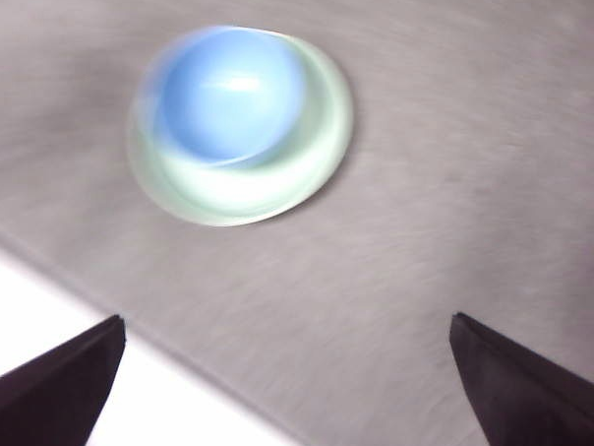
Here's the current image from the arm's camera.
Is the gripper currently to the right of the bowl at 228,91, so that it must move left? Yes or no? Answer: Yes
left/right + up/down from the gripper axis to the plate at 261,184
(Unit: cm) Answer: Move the gripper 2.4 cm left and 4.3 cm down.
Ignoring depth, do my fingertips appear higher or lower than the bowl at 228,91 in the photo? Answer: The fingertips are lower in the photo.
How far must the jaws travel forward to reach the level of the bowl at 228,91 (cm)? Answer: Something like 34.1 cm.
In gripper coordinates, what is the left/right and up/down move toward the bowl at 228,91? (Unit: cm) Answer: Aligning the claw with the bowl at 228,91 in the tool frame takes 5.7 cm left and 3.5 cm up.
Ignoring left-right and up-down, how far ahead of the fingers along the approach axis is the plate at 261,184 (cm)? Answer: The plate at 261,184: 28.9 cm.
